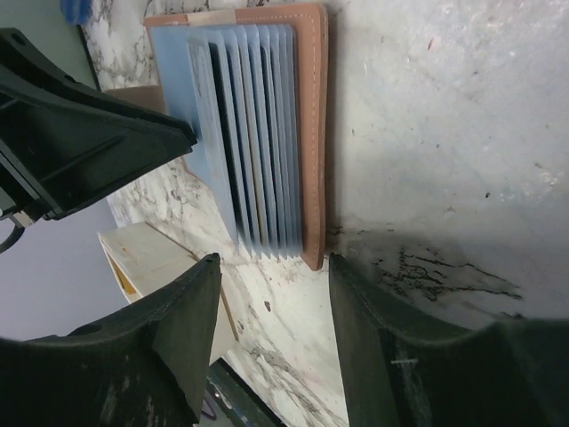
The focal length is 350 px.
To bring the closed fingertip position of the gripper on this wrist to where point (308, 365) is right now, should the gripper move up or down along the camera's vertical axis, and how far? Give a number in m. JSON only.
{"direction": "down", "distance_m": 0.076}

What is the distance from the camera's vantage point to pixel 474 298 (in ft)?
0.350

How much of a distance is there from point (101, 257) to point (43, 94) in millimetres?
744

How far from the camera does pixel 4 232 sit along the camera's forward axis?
0.689m

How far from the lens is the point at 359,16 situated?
4.05 inches

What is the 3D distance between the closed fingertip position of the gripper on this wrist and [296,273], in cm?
4.6

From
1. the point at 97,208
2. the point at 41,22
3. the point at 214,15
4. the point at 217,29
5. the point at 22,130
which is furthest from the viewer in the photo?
the point at 97,208

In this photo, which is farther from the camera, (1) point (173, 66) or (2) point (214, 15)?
(1) point (173, 66)

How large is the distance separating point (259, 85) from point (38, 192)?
0.149 metres

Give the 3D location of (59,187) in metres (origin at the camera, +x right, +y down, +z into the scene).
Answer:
(-0.129, -0.016, 0.195)

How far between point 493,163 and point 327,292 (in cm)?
10.5

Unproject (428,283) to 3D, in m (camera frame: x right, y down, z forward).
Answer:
(0.048, 0.023, 0.119)

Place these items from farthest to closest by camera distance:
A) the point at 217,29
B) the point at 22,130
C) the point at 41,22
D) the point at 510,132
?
the point at 41,22 > the point at 22,130 > the point at 217,29 > the point at 510,132

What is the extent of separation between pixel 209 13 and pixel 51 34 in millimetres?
311

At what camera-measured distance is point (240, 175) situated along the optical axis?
0.456 ft

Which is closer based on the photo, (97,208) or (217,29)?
(217,29)

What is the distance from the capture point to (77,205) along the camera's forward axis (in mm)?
198

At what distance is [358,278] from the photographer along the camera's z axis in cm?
11.0

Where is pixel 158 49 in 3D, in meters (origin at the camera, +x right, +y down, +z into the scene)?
(-0.078, -0.100, 0.208)

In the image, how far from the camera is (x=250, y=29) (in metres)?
0.115

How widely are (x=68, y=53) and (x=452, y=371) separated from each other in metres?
0.474

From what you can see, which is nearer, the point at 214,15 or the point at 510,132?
the point at 510,132

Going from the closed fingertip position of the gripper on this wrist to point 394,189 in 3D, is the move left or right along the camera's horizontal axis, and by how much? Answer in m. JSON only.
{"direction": "right", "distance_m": 0.042}

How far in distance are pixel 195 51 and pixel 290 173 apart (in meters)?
0.057

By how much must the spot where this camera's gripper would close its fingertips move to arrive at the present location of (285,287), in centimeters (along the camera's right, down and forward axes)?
(0.5, 2.3, 5.9)

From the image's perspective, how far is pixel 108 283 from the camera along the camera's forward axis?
847mm

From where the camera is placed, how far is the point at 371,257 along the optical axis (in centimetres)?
13.8
